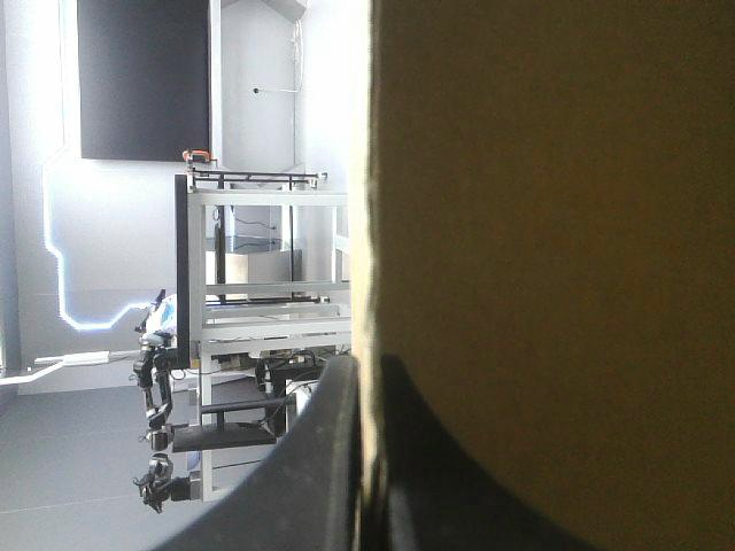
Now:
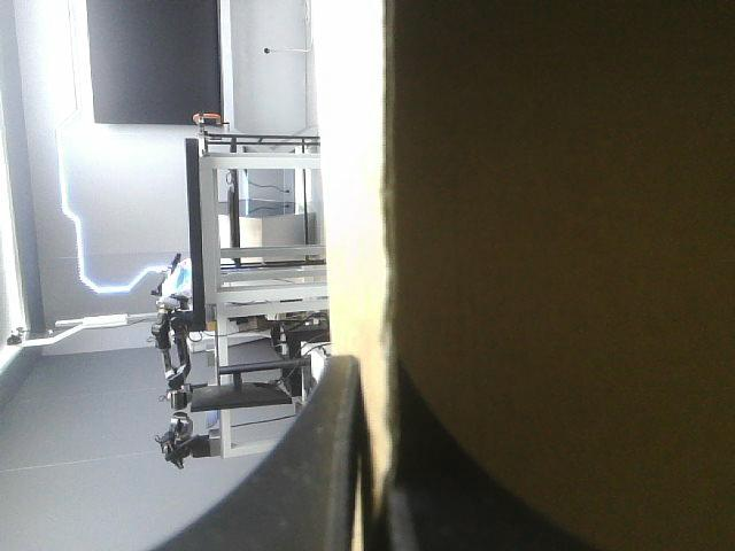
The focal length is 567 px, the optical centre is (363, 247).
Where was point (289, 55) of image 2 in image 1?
[278, 95]
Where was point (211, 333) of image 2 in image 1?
[195, 371]
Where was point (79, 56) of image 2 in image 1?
[69, 94]
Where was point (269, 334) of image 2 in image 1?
[252, 373]
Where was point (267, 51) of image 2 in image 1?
[256, 91]
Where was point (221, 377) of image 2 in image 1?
[203, 416]
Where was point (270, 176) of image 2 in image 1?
[257, 212]
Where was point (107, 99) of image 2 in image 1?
[95, 135]
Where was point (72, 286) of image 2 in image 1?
[52, 323]
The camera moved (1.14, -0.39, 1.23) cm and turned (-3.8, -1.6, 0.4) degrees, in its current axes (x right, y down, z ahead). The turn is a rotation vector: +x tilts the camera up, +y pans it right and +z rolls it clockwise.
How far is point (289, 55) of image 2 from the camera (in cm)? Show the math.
Same point in image 1: (278, 95)
Lens distortion: small
Without the rotation = (278, 95) rotated by (3.8, 1.6, -0.4) degrees = (291, 55)
Shift in x = 291 - 289 = 2 px, too small to triangulate
Depth ~ 486.2 cm
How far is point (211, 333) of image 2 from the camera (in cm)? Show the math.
Same point in image 1: (195, 371)
Lens distortion: small
Without the rotation = (195, 371) rotated by (3.8, 1.6, -0.4) degrees = (215, 332)
Shift in x = 215 - 211 = 4 px, too small to triangulate
Depth ~ 306.4 cm
